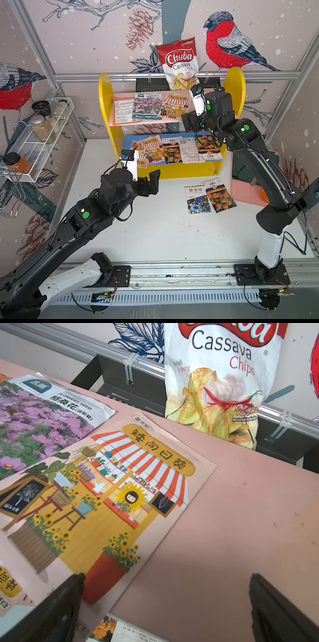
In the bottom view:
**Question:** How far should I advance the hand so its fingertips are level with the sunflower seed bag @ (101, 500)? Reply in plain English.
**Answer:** The along-axis distance from the fingertips to the sunflower seed bag @ (101, 500) works out to 53 millimeters.

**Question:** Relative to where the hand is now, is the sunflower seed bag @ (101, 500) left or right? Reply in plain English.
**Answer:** With the gripper as reference, the sunflower seed bag @ (101, 500) sits to the left.

